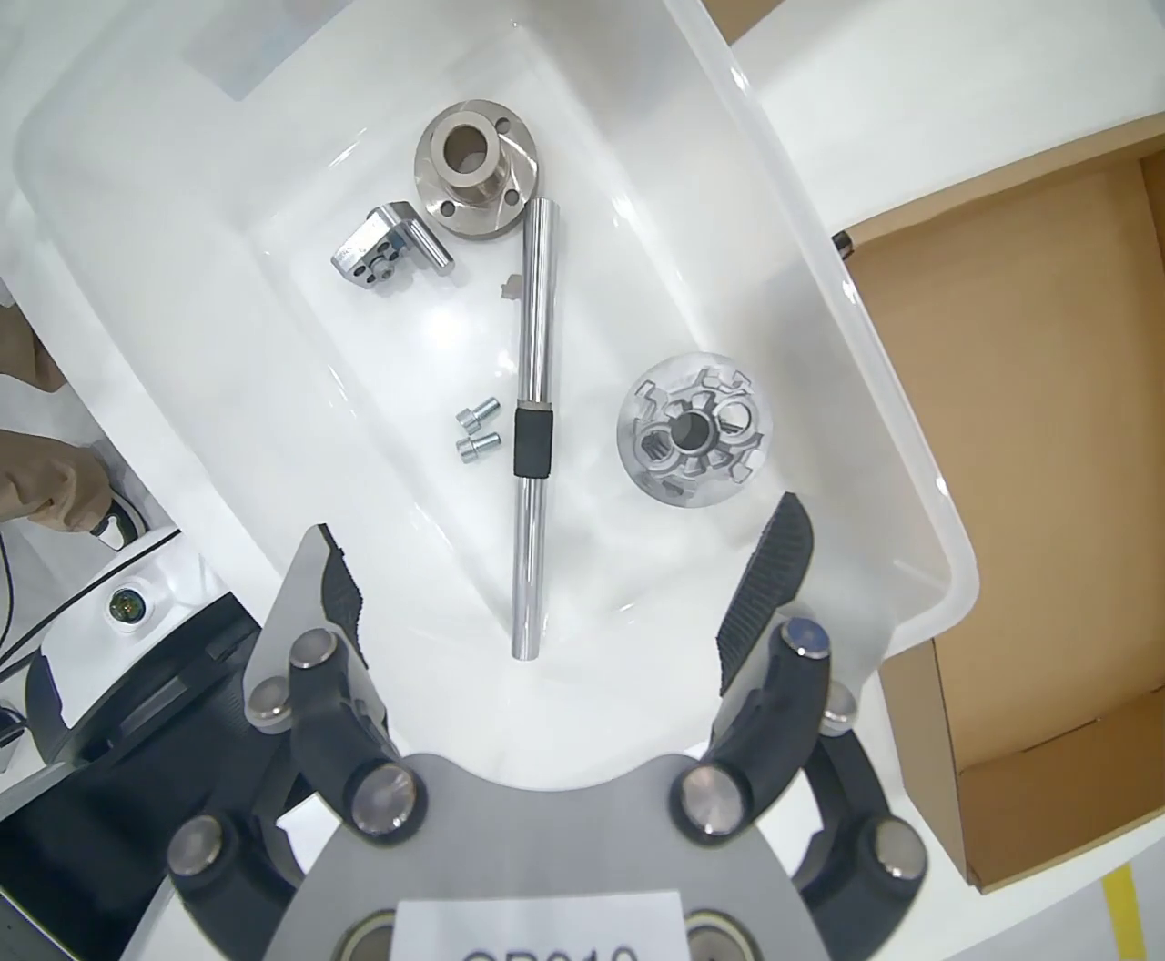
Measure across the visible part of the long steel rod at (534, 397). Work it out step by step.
Real span ≈ 24.0 cm
Opposite edges: (526, 660), (541, 198)
Span in the image = √((541 − 526)² + (660 − 198)²) = 462 px
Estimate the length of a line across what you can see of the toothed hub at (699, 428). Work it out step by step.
Real span ≈ 5.5 cm
Opposite edges: (627, 468), (758, 396)
Span in the image = √((758 − 627)² + (468 − 396)²) = 149 px
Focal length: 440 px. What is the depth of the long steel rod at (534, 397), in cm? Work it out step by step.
Distance from the camera = focal length × real span ÷ span in the image = 440 × 24.0 ÷ 462 = 22.9 cm
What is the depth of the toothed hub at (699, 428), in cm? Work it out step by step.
Distance from the camera = focal length × real span ÷ span in the image = 440 × 5.5 ÷ 149 = 16.2 cm
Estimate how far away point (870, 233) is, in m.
0.14
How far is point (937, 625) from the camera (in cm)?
14.1
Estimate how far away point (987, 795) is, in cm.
22.9
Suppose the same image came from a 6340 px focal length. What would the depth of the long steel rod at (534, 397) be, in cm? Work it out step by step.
Distance from the camera = focal length × real span ÷ span in the image = 6340 × 24.0 ÷ 462 = 329.4 cm
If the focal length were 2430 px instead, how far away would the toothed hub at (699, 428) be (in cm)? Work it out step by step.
Distance from the camera = focal length × real span ÷ span in the image = 2430 × 5.5 ÷ 149 = 89.7 cm
